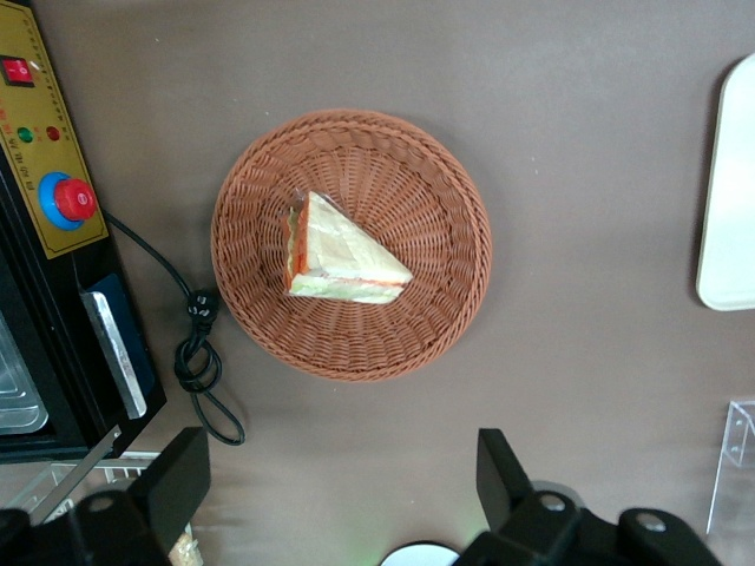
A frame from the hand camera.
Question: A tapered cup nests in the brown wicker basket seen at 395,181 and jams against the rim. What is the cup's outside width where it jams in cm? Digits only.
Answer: 27

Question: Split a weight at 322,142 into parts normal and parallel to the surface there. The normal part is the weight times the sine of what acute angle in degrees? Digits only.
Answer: 31

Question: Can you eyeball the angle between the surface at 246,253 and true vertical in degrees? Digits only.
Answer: 29

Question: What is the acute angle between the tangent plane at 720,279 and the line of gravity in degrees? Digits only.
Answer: 89

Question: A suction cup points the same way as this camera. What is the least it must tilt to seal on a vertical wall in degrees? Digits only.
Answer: 70

